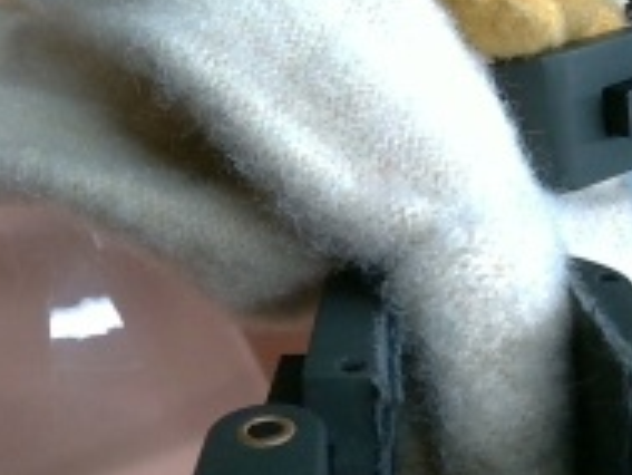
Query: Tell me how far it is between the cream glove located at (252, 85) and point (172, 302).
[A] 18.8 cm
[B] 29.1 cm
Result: A
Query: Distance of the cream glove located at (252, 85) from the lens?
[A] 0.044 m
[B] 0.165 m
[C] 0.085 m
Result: C
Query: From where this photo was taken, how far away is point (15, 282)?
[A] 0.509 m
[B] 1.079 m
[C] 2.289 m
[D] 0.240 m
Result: D
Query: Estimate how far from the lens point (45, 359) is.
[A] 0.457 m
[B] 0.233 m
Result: B
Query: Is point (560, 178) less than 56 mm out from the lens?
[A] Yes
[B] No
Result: B
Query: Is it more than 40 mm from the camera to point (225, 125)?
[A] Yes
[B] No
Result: A
